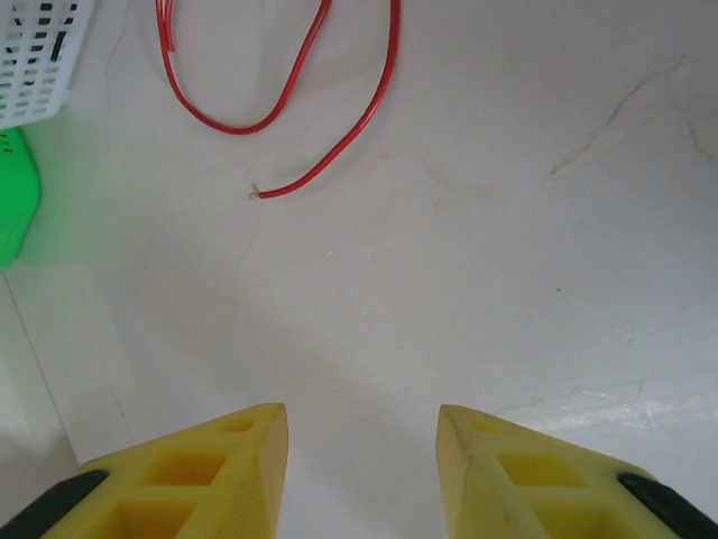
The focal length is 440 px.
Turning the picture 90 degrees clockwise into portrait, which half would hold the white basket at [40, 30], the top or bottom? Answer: top
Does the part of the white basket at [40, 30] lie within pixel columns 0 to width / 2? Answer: yes
